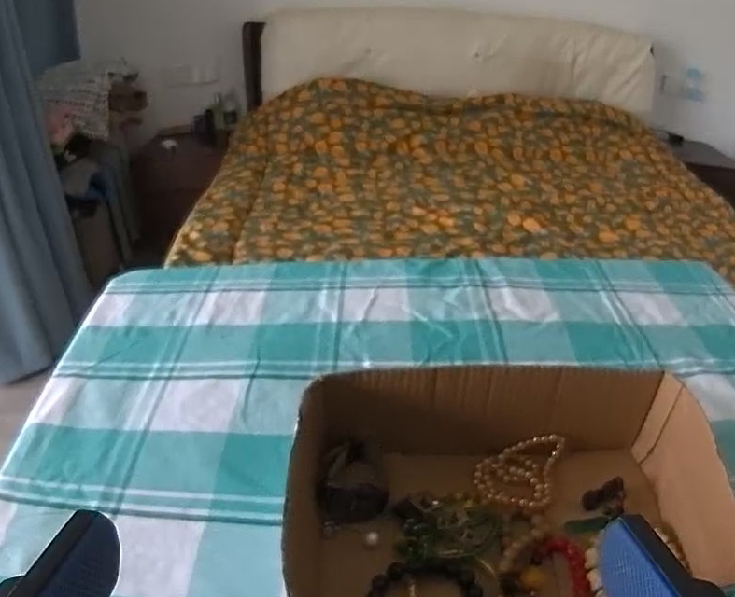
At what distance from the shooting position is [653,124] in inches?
97.43

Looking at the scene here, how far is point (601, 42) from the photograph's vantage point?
2154 millimetres

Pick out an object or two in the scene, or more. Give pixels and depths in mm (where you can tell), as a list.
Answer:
- cream pearl necklace [521, 473]
- bedspread [484, 174]: 1886 mm
- dark bead bracelet [428, 594]
- brown cardboard box [699, 482]: 365 mm

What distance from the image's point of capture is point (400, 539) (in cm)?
39.1

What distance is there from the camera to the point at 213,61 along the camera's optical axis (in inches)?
91.34

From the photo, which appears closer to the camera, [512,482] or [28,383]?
[512,482]

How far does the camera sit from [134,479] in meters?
0.450

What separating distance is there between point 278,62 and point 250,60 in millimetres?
132

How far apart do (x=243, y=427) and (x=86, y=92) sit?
2.065 metres

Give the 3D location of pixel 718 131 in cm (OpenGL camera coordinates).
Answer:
(179.0, 89.4, -248.4)

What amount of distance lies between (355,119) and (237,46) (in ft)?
2.372

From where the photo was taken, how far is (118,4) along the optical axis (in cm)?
216.3

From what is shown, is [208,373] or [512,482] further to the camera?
[208,373]

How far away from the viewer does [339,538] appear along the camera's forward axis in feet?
1.311

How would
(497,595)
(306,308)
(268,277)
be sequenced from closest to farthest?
1. (497,595)
2. (306,308)
3. (268,277)

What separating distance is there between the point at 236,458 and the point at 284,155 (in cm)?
164.9

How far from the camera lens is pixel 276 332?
2.086 feet

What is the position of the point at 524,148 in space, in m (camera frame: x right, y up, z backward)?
(0.576, 0.559, -2.033)
